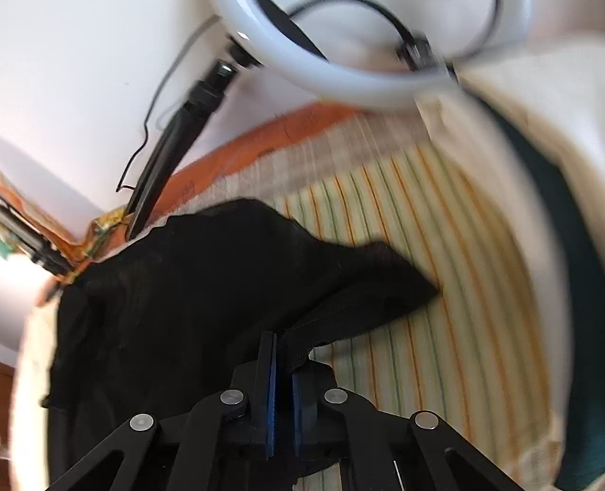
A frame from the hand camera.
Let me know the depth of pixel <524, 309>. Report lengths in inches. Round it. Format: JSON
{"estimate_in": 4}
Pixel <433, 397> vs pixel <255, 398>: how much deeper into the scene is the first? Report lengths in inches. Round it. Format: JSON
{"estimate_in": 1}
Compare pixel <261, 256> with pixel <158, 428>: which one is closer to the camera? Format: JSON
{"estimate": "pixel <158, 428>"}
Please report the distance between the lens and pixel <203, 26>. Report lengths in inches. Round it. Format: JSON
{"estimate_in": 8}
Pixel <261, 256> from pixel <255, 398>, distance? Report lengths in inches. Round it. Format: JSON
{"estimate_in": 4}
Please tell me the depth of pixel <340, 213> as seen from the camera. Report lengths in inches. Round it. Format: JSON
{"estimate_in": 7}
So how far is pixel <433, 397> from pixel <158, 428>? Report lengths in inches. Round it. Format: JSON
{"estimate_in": 4}
